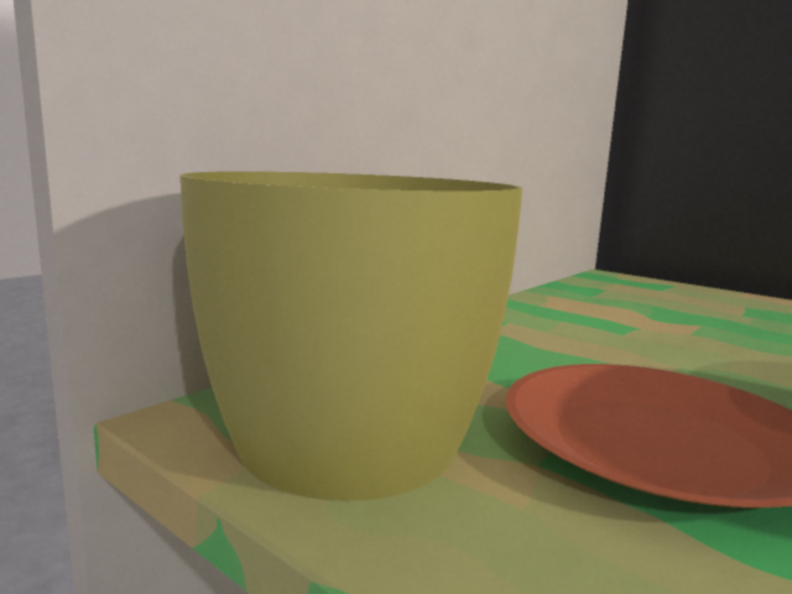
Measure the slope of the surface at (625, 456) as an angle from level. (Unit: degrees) 0 deg
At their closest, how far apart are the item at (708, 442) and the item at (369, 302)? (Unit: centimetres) 2 centimetres
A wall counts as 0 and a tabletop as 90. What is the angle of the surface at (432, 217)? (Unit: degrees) 1 deg
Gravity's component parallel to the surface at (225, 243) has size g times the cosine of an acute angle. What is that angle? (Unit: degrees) 3 deg
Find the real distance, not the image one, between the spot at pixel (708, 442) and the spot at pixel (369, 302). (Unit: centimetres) 21 centimetres
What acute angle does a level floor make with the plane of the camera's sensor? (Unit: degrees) 76 deg
